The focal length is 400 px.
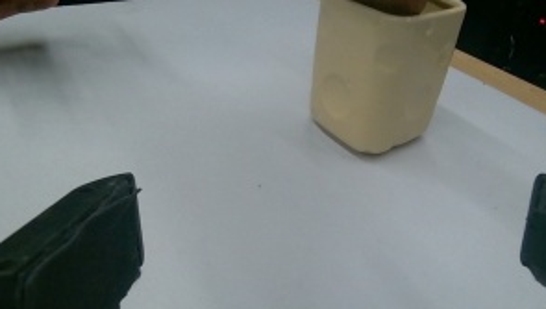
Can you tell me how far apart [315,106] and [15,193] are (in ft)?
0.722

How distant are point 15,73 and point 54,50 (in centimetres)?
5.4

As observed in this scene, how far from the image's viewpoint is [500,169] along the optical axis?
0.304m

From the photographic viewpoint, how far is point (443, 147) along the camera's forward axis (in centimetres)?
32.5

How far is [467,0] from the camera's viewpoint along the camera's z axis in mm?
1435

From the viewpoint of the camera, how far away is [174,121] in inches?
13.43

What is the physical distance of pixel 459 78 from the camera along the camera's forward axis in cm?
42.9

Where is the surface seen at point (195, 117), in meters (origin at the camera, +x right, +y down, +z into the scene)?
(-0.065, -0.031, 0.346)

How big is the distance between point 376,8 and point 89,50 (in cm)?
31.7

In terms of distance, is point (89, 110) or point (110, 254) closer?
point (110, 254)

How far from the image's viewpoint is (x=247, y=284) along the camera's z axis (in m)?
0.218

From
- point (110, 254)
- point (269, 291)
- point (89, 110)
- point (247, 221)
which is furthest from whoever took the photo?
point (89, 110)

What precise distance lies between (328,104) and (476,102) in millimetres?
177

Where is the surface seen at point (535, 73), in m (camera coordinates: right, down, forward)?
(1.255, -0.390, 1.841)

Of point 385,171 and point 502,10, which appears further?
point 502,10

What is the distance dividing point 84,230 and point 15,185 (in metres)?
0.244

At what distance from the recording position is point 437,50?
269 millimetres

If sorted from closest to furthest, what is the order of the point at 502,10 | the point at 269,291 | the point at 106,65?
the point at 269,291
the point at 106,65
the point at 502,10

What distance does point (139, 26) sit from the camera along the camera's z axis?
1.626 feet

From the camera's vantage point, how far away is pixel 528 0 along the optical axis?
1.674 meters

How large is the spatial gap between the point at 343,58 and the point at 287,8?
1.091 feet

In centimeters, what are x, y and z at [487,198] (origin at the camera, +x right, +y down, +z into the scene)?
(15.3, 3.2, 27.7)

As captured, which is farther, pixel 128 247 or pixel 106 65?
pixel 106 65
